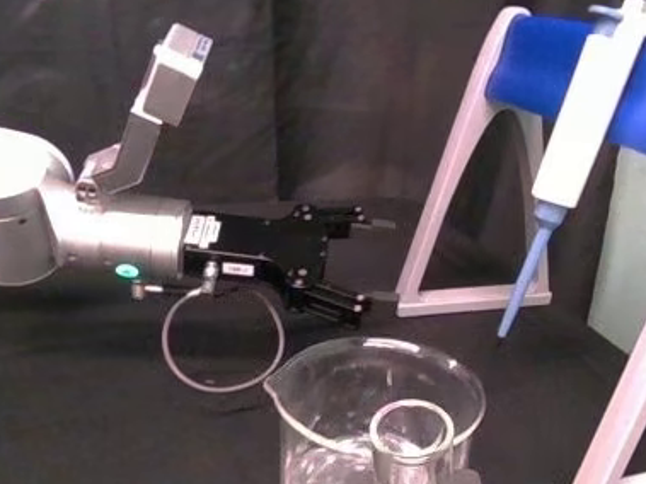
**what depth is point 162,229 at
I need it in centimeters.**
About 45.3 centimeters.

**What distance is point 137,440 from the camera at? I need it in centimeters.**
About 44.4 centimeters.

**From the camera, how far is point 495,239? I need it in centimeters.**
About 103.5 centimeters.

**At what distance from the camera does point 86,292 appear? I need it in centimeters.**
About 63.8 centimeters.

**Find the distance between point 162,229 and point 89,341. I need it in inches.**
About 6.3 inches.

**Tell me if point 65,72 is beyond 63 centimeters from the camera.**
Yep.

